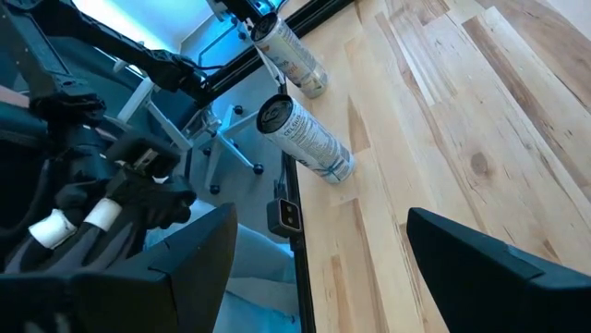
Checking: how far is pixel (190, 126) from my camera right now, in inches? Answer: About 74.1in
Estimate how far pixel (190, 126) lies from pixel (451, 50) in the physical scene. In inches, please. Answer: About 67.3in
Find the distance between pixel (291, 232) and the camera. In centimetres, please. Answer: About 43.9cm
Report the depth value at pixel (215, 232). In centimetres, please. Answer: About 8.2cm
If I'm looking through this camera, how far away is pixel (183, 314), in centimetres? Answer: About 6.5cm
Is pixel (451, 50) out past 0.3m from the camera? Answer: Yes
